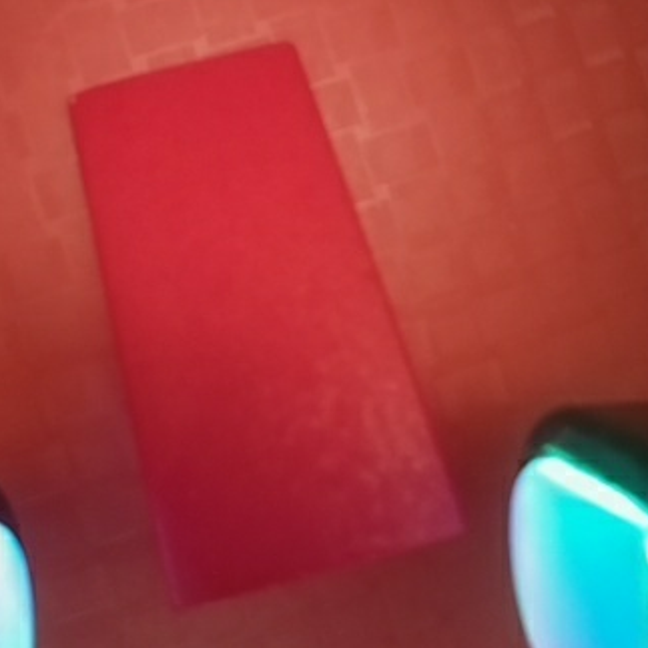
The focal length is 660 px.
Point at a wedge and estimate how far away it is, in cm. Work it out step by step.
Position in the image: (253, 315)
Endpoints: (189, 64), (322, 571)
Size in pixels = √((322 - 189)² + (571 - 64)²) = 524 px
Physical size ≈ 5.8 cm
Depth = focal length · physical size / size in pixels = 660 · 5.8 / 524 = 7.3 cm
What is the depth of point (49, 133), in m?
0.084
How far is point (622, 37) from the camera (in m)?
0.094
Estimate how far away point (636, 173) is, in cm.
9.4
